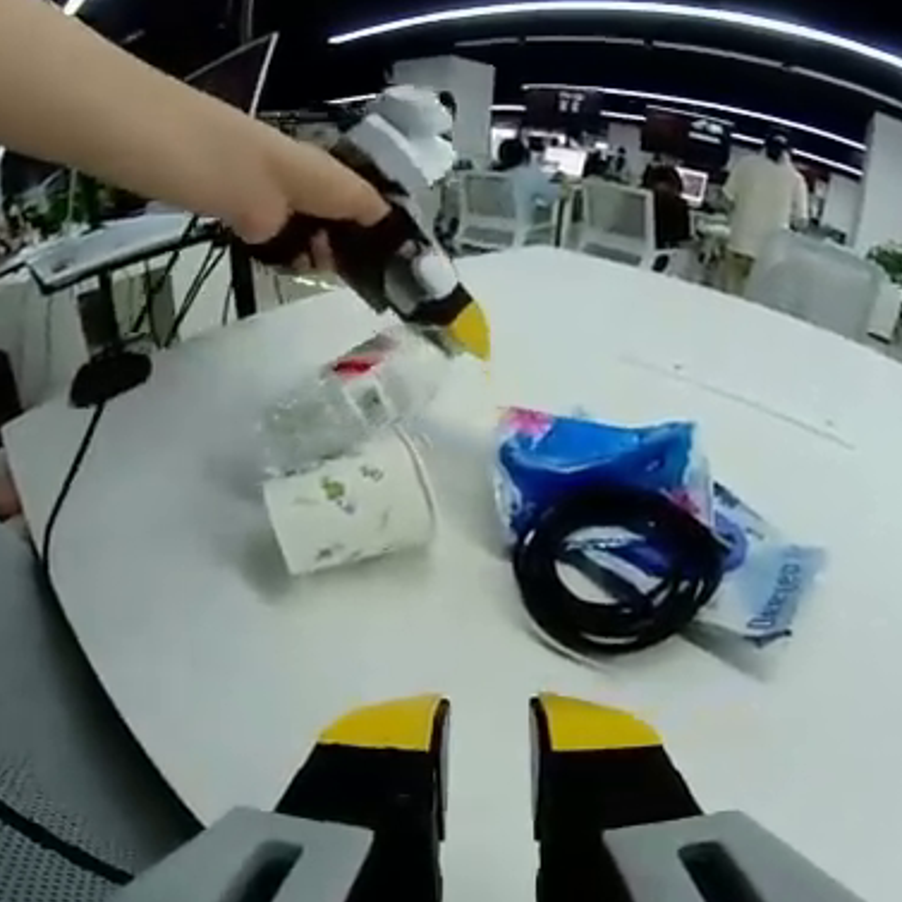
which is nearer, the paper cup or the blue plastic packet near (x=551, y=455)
paper cup
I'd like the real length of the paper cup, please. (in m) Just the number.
0.081
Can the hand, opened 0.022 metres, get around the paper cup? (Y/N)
N
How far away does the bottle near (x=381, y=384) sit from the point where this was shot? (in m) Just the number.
0.311
